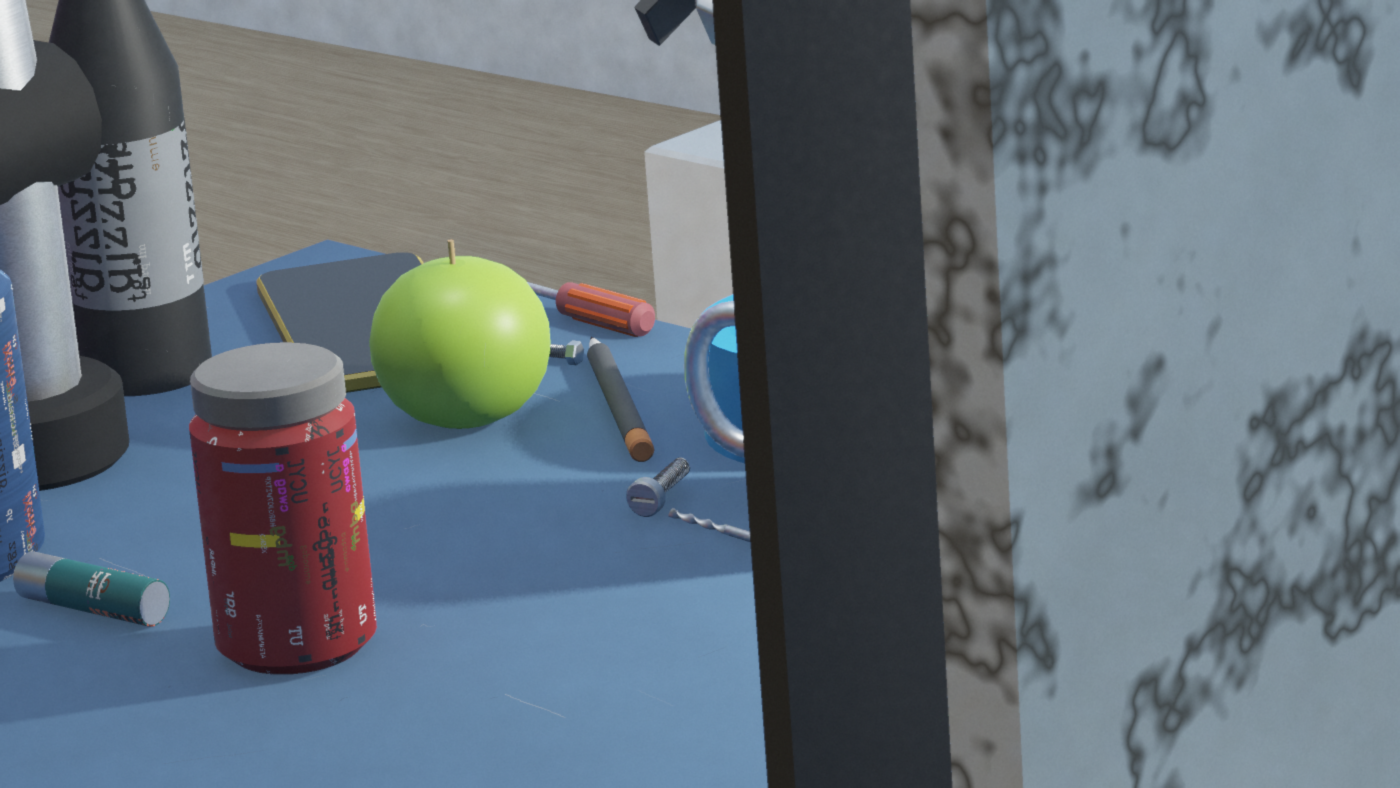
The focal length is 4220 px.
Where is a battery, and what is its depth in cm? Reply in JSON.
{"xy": [91, 588], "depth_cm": 160.7}
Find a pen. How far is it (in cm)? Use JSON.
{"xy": [620, 401], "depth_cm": 176.9}
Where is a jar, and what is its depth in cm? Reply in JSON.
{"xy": [281, 508], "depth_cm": 152.3}
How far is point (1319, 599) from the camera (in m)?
0.976
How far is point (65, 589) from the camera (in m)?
1.614
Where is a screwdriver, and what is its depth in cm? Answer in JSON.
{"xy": [601, 308], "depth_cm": 187.9}
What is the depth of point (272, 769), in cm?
147.6
